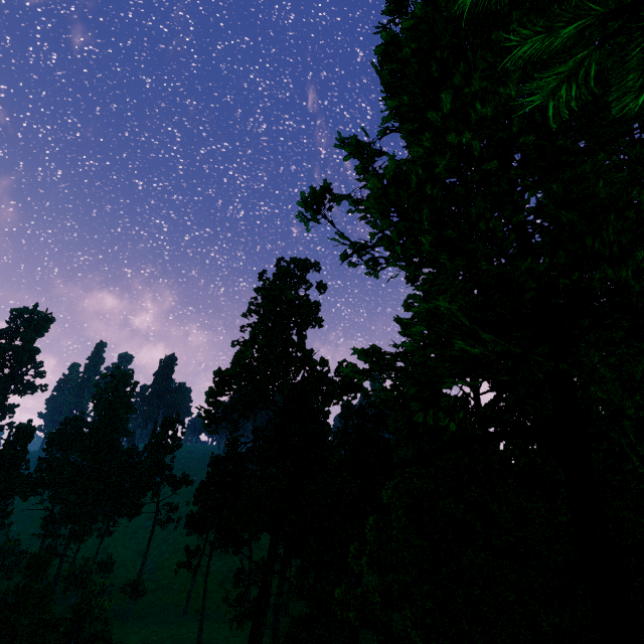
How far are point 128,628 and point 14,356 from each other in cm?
6817

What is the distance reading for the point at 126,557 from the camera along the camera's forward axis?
2734 inches

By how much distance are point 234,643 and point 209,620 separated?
10119 mm

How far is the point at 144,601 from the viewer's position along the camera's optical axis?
2149 inches

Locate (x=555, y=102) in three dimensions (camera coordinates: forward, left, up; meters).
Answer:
(1.65, -1.20, 1.13)

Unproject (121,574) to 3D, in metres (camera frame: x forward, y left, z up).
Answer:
(62.94, 39.24, -49.27)

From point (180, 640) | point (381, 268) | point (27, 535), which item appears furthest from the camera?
point (27, 535)

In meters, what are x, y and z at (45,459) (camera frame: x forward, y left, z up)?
(61.06, 52.38, -26.05)

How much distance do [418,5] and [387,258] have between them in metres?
6.07

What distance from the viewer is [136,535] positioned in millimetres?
78250

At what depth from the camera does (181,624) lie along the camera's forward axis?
160 feet

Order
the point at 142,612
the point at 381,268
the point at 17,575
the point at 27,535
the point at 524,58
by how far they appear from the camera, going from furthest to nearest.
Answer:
the point at 27,535 → the point at 17,575 → the point at 142,612 → the point at 381,268 → the point at 524,58

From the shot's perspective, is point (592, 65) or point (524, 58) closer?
point (592, 65)

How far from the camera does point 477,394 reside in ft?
56.4

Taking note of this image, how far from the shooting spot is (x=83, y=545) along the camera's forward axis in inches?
2857

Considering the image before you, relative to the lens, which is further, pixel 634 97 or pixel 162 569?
pixel 162 569

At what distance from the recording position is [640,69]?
1472 millimetres

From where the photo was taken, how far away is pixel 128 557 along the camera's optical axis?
228ft

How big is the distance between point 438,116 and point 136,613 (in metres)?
74.1

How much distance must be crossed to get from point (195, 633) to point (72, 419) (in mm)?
46055

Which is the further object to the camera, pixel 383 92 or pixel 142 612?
pixel 142 612

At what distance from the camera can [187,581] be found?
203 ft

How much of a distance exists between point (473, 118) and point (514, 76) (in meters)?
0.68
